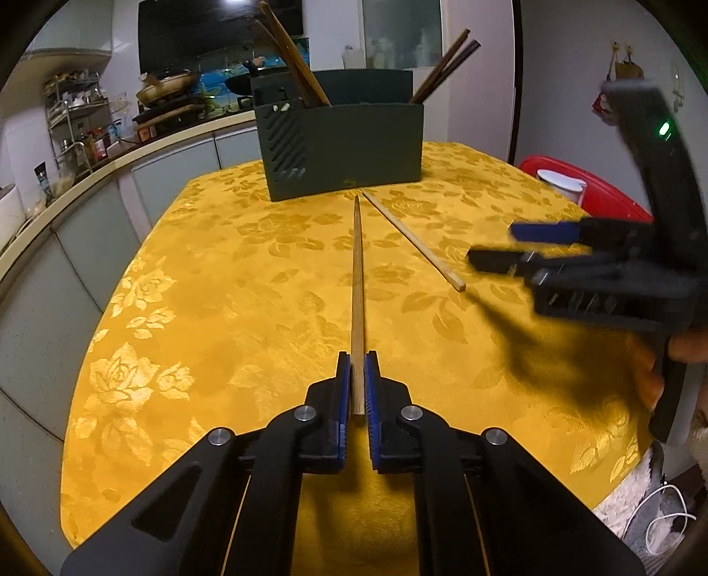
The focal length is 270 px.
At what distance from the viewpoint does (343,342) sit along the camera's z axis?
159mm

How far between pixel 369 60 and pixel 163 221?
1.408 m

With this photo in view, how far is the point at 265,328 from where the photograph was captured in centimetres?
17.0

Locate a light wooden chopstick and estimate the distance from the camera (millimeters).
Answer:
(357, 283), 189 millimeters

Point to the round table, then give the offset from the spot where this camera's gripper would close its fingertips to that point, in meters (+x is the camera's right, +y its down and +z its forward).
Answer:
[176,283], offset (-0.161, -0.044, 0.082)

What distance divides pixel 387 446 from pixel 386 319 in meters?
0.110

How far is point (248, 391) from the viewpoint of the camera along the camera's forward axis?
13.5 centimetres

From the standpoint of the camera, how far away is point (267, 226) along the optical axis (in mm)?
276

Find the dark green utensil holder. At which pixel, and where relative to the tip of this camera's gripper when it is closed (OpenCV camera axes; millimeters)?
(345, 150), offset (-9, -209, 170)

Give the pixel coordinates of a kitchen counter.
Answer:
[113, 166]

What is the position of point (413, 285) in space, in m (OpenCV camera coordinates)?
(0.044, -0.006, 0.194)

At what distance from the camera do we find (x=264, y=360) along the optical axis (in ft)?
0.495

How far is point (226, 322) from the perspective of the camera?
0.174 m

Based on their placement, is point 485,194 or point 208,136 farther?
point 208,136

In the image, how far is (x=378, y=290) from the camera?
191 millimetres

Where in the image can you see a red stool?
[620,195]

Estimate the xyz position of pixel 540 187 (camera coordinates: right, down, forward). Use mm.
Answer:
(323, -183, 364)

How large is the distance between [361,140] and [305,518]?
35.4 cm

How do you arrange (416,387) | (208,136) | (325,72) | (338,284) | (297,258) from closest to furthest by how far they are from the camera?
1. (416,387)
2. (338,284)
3. (297,258)
4. (325,72)
5. (208,136)

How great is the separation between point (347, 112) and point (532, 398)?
1.063ft

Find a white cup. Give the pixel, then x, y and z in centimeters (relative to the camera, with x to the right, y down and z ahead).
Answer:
[562,186], at (49.3, -25.1, 46.3)

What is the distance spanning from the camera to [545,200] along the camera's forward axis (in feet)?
1.071

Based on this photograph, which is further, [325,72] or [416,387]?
[325,72]
